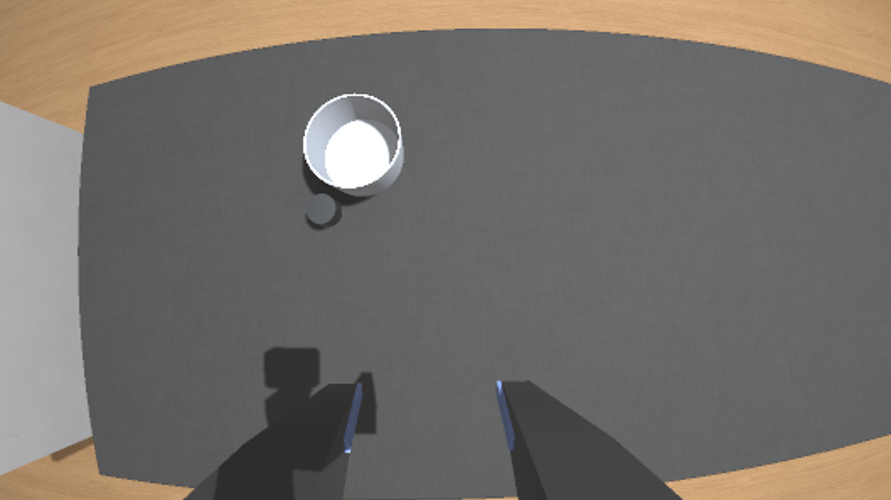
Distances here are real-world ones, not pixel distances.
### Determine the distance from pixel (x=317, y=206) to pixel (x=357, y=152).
7.4 centimeters.

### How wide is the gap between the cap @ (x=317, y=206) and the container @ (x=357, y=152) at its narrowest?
1.0 centimeters.

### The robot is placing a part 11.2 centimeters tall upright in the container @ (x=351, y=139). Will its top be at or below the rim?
Nope.

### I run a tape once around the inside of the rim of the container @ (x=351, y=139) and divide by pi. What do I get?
8.7 centimeters.

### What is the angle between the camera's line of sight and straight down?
4 deg.

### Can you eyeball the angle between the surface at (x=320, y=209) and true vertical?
90 deg.

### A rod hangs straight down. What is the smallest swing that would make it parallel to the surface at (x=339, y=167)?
89 deg.

